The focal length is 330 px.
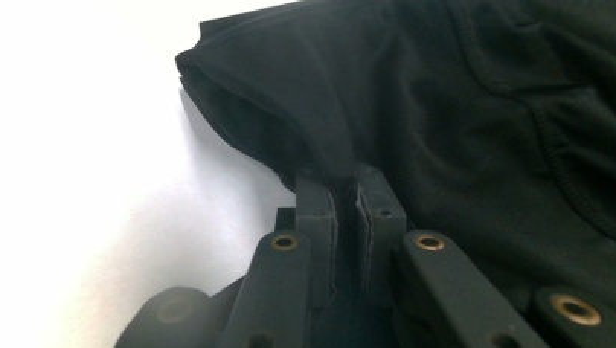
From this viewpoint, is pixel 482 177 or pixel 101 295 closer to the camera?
pixel 101 295

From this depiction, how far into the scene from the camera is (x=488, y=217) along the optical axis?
0.433 feet

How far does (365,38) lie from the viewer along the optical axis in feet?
0.49

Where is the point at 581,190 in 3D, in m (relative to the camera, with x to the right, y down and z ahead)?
(0.120, 0.007, 0.145)

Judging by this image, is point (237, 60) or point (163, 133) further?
point (163, 133)

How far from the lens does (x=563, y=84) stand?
167 mm

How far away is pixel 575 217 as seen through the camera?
13.9 centimetres

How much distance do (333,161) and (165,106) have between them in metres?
0.08

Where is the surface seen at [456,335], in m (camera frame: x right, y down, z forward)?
(0.021, 0.023, 0.048)

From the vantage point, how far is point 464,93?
16.0 cm

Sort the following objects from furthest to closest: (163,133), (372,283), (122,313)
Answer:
(163,133) → (122,313) → (372,283)

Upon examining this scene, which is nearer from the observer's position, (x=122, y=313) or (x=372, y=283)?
(x=372, y=283)

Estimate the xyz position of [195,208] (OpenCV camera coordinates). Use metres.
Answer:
(-0.039, 0.012, 0.116)

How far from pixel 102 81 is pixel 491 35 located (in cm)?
18.2

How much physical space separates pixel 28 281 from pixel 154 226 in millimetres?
39

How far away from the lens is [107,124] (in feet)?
0.41

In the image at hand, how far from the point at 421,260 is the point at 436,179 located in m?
0.08

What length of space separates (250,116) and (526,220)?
0.12 m

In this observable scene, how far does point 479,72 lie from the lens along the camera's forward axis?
0.16 meters

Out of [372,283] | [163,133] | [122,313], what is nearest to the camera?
[372,283]

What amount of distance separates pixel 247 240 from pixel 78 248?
0.05 meters

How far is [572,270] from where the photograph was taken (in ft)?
0.40

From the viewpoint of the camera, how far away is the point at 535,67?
168 mm
